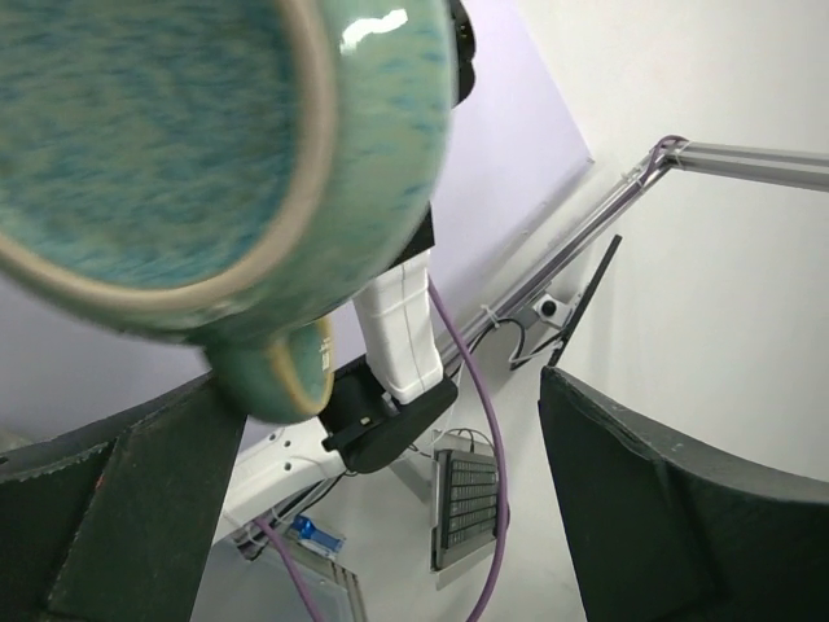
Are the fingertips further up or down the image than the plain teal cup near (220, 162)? down
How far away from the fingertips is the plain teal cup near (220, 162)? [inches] 3.2 inches
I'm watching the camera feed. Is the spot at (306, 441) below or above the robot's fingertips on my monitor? below
